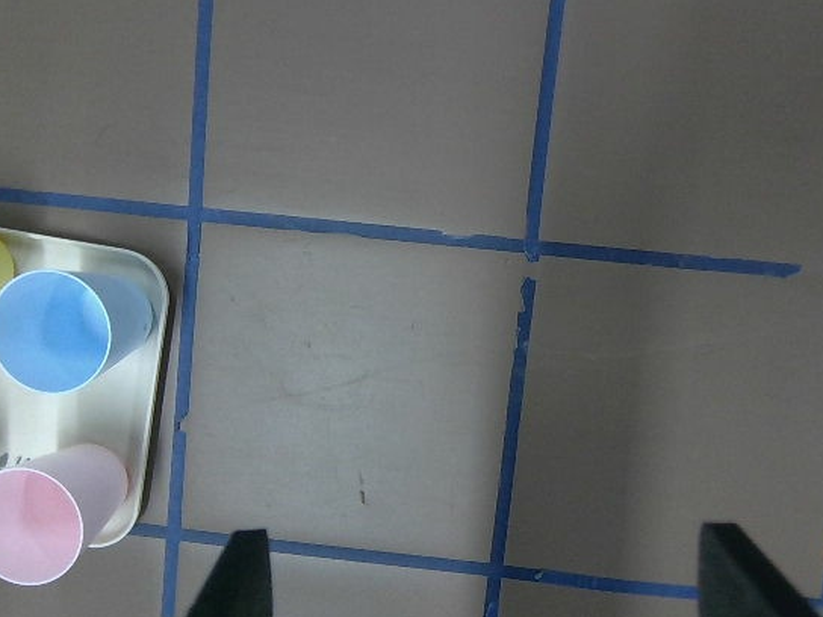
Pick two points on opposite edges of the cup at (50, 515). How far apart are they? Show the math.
True size ≈ 7.4 cm
Endpoints: (31, 461), (69, 568)
Apparent size = sqrt((69 - 31)^2 + (568 - 461)^2) = 114 px
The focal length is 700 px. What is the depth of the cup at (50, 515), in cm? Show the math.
Depth = focal length * true size / apparent size = 700 * 7.4 / 114 = 45.4 cm
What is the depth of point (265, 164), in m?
0.49
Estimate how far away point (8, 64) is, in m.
0.49
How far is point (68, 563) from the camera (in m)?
0.45
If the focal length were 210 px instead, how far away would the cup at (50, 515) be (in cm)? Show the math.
Depth = focal length * true size / apparent size = 210 * 7.4 / 114 = 13.6 cm
